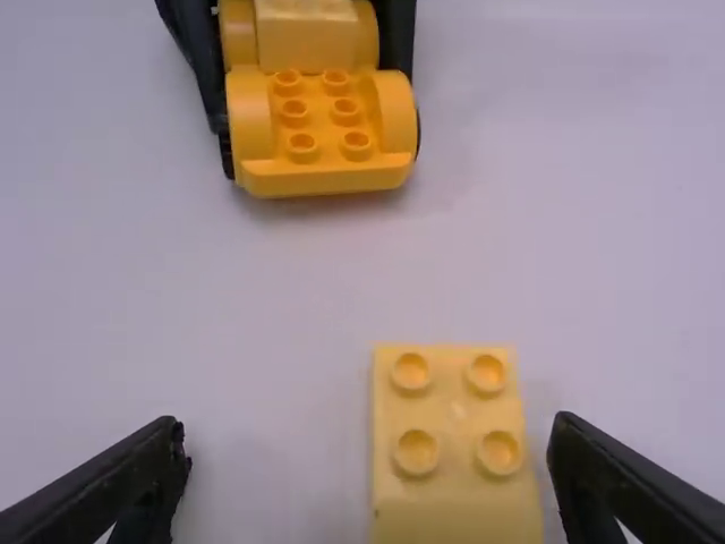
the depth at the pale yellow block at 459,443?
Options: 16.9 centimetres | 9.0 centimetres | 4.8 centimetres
9.0 centimetres
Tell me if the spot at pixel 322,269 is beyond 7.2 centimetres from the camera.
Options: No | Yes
Yes
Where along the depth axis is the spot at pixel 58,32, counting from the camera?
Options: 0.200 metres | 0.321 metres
0.200 metres
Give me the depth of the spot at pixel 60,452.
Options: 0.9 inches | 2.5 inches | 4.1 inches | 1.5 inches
4.1 inches
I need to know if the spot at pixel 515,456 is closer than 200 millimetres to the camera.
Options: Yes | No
Yes
